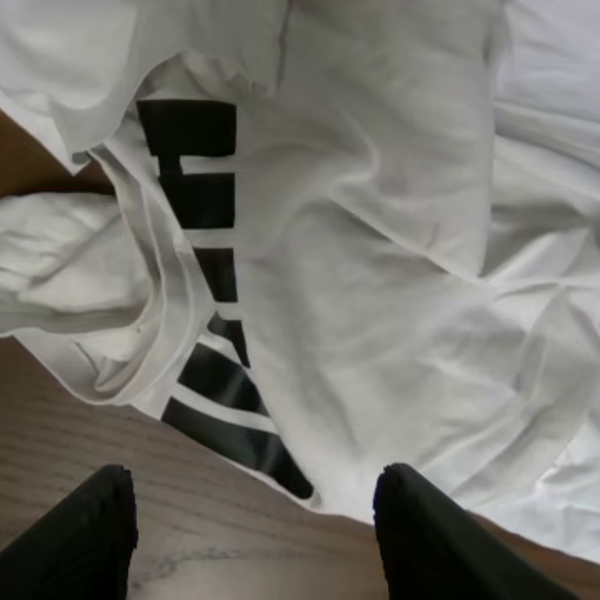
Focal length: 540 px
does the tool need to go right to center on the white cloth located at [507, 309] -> Yes.
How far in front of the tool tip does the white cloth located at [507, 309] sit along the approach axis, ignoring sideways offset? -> The white cloth located at [507, 309] is 17.2 cm ahead.
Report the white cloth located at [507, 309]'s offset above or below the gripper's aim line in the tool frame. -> In the tool frame, the vertical correction needed to align with the white cloth located at [507, 309] is 5.1 cm down.
